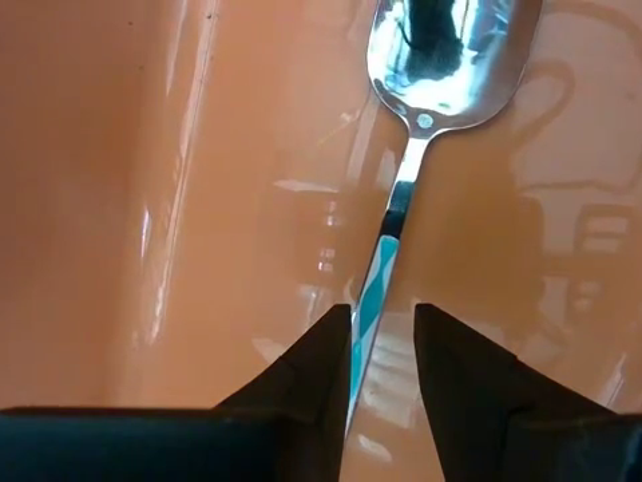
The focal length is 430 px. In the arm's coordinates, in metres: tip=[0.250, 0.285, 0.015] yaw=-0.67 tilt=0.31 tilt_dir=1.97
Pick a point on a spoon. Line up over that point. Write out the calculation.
Spoon: pixel (424, 93)
Spot straight below the gripper: (394, 296)
Gap right in the image ≈ 0.008 m
Gap up in the image ≈ 0.057 m
Image right, in the arm's axes = (cos(yaw), sin(yaw)) = (cos(-0.67), sin(-0.67)) = (0.784, -0.621)
Image up, in the arm's axes = (-sin(yaw), cos(yaw)) = (0.621, 0.784)
Move = gap right × image right + gap up × image up = 0.008 × (0.784, -0.621) + 0.057 × (0.621, 0.784) = (0.042, 0.040) m
Target = tip + move = (0.250, 0.285) + (0.042, 0.040) = (0.292, 0.325) m
Distance to move = √(0.042² + 0.040²) = 0.058 m
Already lined up (within 0.02 m)? 0.058 ≥ 0.02, so no
